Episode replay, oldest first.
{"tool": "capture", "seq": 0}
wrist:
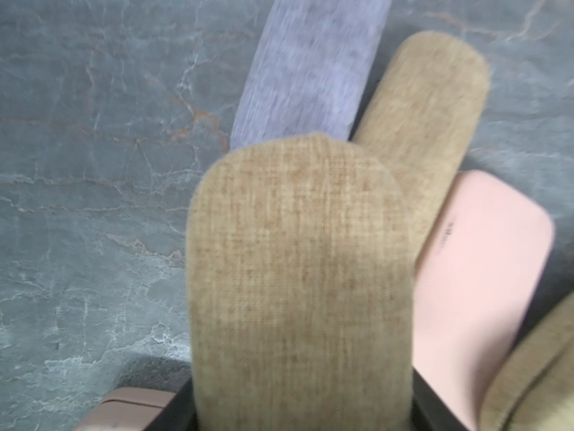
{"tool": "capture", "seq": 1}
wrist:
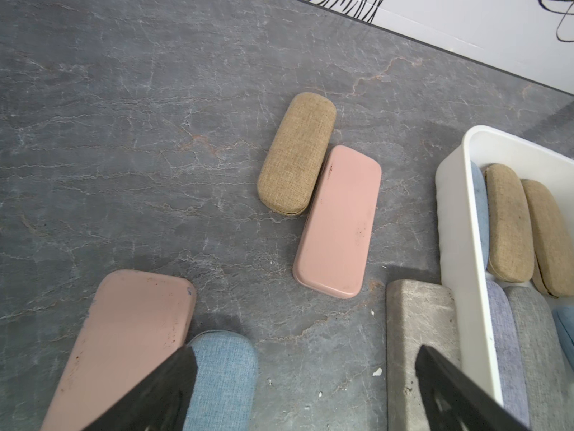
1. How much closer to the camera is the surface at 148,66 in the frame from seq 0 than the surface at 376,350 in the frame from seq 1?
89 mm
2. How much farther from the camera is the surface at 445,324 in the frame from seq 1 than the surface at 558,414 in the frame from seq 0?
140 mm
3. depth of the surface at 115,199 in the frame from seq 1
about 248 mm
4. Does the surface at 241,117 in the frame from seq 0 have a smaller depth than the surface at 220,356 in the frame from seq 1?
yes
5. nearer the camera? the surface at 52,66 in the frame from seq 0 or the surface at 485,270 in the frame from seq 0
the surface at 485,270 in the frame from seq 0
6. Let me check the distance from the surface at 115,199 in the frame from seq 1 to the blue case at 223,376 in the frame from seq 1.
about 183 mm
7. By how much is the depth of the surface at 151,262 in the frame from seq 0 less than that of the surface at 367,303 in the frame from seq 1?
108 mm
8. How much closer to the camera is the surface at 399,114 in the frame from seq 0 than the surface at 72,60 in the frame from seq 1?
159 mm
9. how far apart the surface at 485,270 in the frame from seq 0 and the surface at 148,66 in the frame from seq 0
about 231 mm
